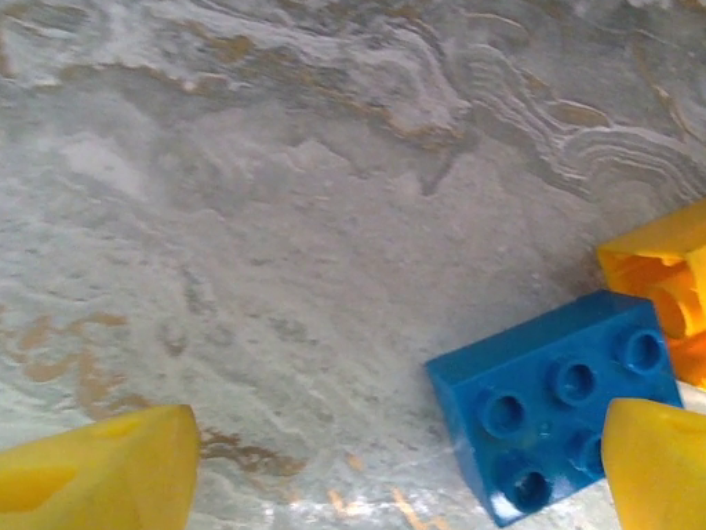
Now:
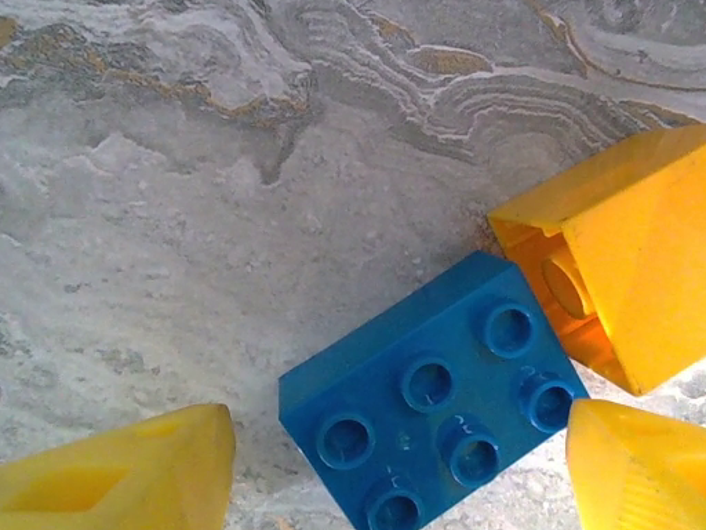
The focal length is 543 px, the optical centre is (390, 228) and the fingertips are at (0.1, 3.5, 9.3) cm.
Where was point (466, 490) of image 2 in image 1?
[589, 481]
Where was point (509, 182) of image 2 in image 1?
[615, 220]
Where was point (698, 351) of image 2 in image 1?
out of view
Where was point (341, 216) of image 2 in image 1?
[480, 230]
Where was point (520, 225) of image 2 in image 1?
[633, 256]
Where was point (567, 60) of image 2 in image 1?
[669, 125]
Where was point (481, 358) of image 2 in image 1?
[616, 370]
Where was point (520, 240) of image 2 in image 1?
[629, 269]
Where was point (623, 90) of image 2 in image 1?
out of view
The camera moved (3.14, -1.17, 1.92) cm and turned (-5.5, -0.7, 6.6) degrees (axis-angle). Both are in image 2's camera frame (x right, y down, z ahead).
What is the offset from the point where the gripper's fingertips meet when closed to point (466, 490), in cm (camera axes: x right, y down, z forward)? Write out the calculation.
Match in image 1: (589, 481)
Lens distortion: small
Without the rotation = (589, 481) rotated by (5.5, 0.7, -6.6) degrees = (613, 398)
Shift in x = 613 - 466 = 147 px
Pixels from centre = 613 - 390 = 223 px
Depth = (focal length × move right - pixels from centre × move ahead) / shift = (543 × 3.14 - 223 × 1.92) / 147 = (1705.02 - 428.16) / 147 = 1276.86 / 147 = 8.7 cm
Right of the camera = (x - centre x) × depth / focal length = (466 - 390) × 8.7 / 543 = 1.2 cm
Down from the camera = (y - centre y) × depth / focal length = (490 - 228) × 8.7 / 543 = 4.2 cm
Offset = (right, down, depth) - fingertips = (1.2, 4.2, 8.7) - (0.1, 3.5, 9.3) = (1.1, 0.7, -0.6) cm
Would the fingertips close on that exact spot? yes
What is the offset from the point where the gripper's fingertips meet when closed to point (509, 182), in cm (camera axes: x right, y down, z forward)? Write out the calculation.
Match in image 1: (615, 220)
Lens distortion: small
Without the rotation = (615, 220) rotated by (5.5, 0.7, -6.6) degrees = (619, 141)
Shift in x = 619 - 509 = 110 px
Pixels from centre = 619 - 390 = 229 px
Depth = (focal length × move right - pixels from centre × move ahead) / shift = (543 × 3.14 - 229 × 1.92) / 110 = (1705.02 - 439.68) / 110 = 1265.34 / 110 = 11.5 cm
Right of the camera = (x - centre x) × depth / focal length = (509 - 390) × 11.5 / 543 = 2.5 cm
Down from the camera = (y - centre y) × depth / focal length = (182 - 228) × 11.5 / 543 = -1.0 cm
Offset = (right, down, depth) - fingertips = (2.5, -1.0, 11.5) - (0.1, 3.5, 9.3) = (2.4, -4.5, 2.2) cm
Would the fingertips close on that exact spot? no
